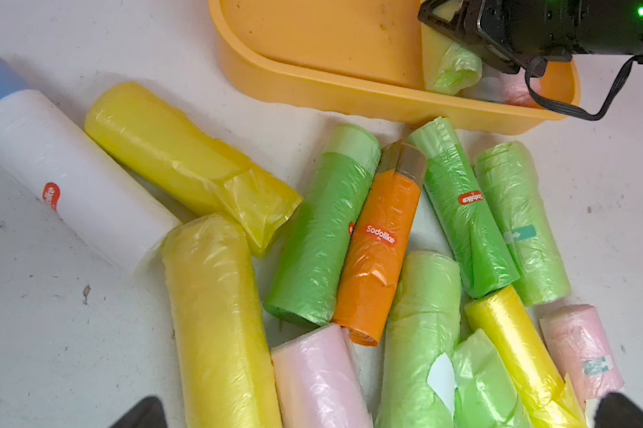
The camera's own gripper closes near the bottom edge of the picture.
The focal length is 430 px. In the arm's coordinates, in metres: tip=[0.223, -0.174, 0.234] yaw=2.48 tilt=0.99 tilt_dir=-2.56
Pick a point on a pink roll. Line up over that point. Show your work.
Pink roll: at (329, 424)
Spot straight below the gripper: (234, 409)
Offset right in the image ≈ 0.055 m
Offset up in the image ≈ -0.008 m
Image right, in the arm's axes = (cos(yaw), sin(yaw)) = (cos(2.48), sin(2.48)) = (-0.789, 0.614)
Image up, in the arm's axes = (-sin(yaw), cos(yaw)) = (-0.614, -0.789)
Move = offset right × image right + offset up × image up = 0.055 × (-0.789, 0.614) + (-0.008) × (-0.614, -0.789) = (-0.038, 0.040) m
Goal = tip + move = (0.223, -0.174) + (-0.038, 0.040) = (0.185, -0.134) m
Length of the move = √((-0.038)² + 0.040²) = 0.055 m
Lined up to begin with (within 0.02 m)? 0.055 ≥ 0.02, so no
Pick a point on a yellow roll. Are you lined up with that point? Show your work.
Yellow roll: at (234, 424)
Spot straight below the gripper: (234, 409)
Offset right in the image ≈ 0.001 m
Offset up in the image ≈ -0.007 m
Image right, in the arm's axes = (cos(yaw), sin(yaw)) = (cos(2.48), sin(2.48)) = (-0.789, 0.614)
Image up, in the arm's axes = (-sin(yaw), cos(yaw)) = (-0.614, -0.789)
Move = offset right × image right + offset up × image up = 0.001 × (-0.789, 0.614) + (-0.007) × (-0.614, -0.789) = (0.004, 0.006) m
Goal = tip + move = (0.223, -0.174) + (0.004, 0.006) = (0.227, -0.168) m
Length of the move = √(0.004² + 0.006²) = 0.007 m
Lined up (within 0.02 m)? 0.007 < 0.02, so yes
